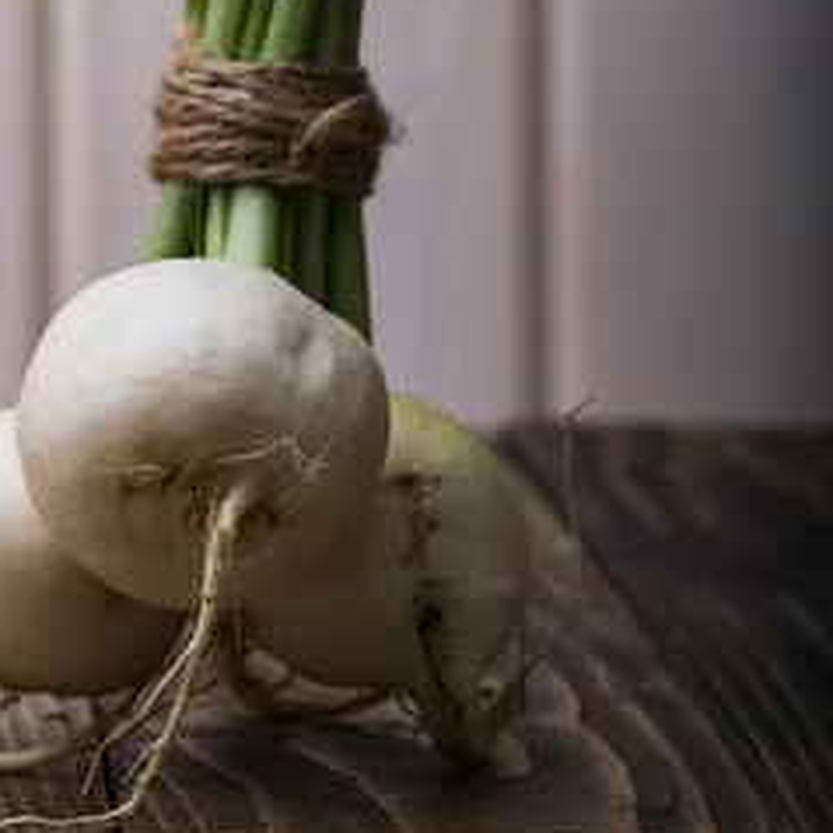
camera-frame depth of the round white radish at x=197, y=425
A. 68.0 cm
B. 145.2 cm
A
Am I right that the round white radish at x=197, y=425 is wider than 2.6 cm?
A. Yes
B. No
A
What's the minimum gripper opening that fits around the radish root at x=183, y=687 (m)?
0.006 m
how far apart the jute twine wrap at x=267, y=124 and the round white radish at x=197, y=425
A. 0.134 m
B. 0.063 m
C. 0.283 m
B
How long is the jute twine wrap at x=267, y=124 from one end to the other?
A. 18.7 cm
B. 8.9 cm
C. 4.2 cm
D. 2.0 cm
C
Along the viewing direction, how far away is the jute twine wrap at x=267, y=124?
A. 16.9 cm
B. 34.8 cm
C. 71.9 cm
C
